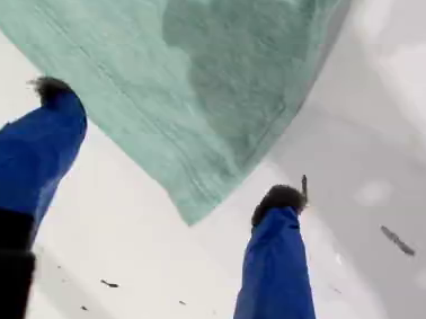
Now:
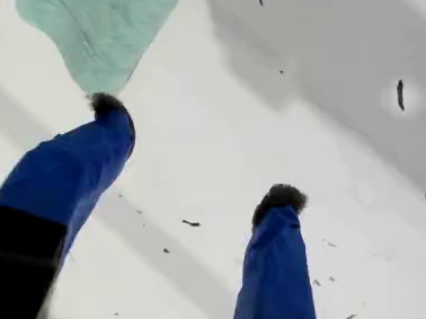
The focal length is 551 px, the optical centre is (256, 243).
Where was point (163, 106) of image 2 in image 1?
[83, 173]
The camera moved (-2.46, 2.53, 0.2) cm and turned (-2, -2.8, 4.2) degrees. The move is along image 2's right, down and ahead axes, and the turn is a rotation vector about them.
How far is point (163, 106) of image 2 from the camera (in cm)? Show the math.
In image 1: (83, 173)
Lens distortion: small
Corrected for the turn = (83, 173) rotated by (2, 2.8, -4.2) degrees = (106, 166)
Parallax in y = 166 - 106 = 60 px
Pixels from centre = 166 - 243 = -77 px
Depth = (focal length · move down - pixels from centre · move ahead) / parallax = (551 · 2.53 - (-77) · 0.2) / 60 = (1394.03 - (-15.4)) / 60 = 1409.43 / 60 = 23.5 cm
